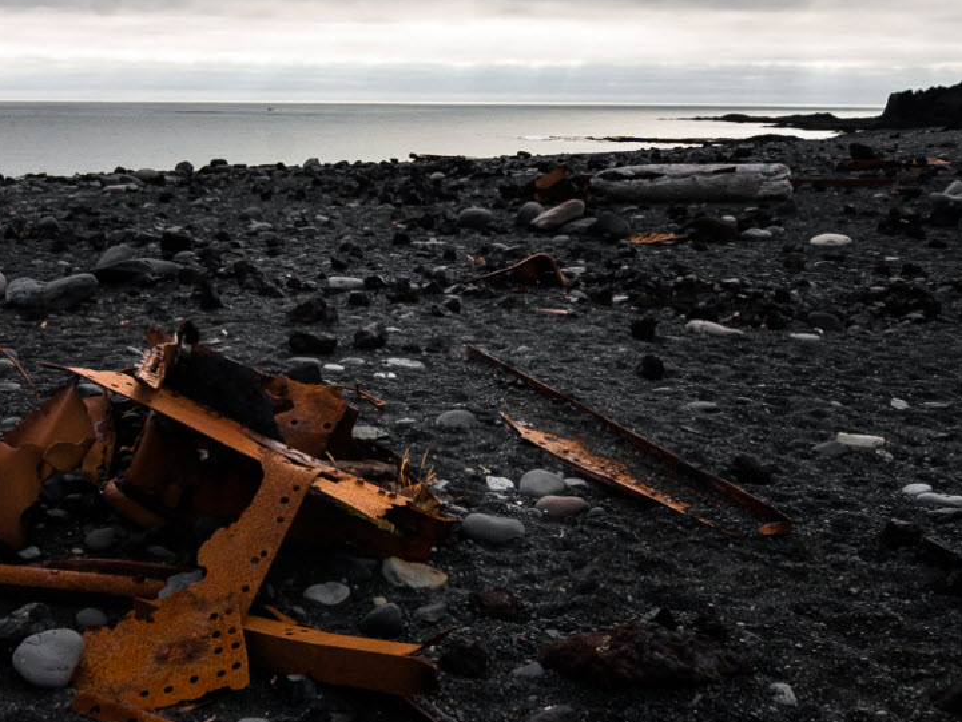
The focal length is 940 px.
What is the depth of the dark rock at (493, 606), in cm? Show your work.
Opposite edges: (468, 599), (526, 607)
True size ≈ 15.8 cm
Size in pixels = √((526 − 468)² + (607 − 599)²) = 59 px
Distance from the camera = focal length × true size / size in pixels = 940 × 15.8 / 59 = 251.7 cm
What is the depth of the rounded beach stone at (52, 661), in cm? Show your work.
Opposite edges: (11, 657), (81, 657)
True size ≈ 16.7 cm
Size in pixels = 81 − 11 = 70 px
Distance from the camera = focal length × true size / size in pixels = 940 × 16.7 / 70 = 224.3 cm
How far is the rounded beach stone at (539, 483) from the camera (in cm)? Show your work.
Opposite edges: (518, 487), (564, 478)
True size ≈ 16.7 cm
Size in pixels = √((564 − 518)² + (487 − 478)²) = 47 px
Distance from the camera = focal length × true size / size in pixels = 940 × 16.7 / 47 = 334.0 cm
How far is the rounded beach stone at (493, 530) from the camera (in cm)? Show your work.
Opposite edges: (462, 524), (525, 534)
True size ≈ 20.4 cm
Size in pixels = √((525 − 462)² + (534 − 524)²) = 64 px
Distance from the camera = focal length × true size / size in pixels = 940 × 20.4 / 64 = 299.6 cm
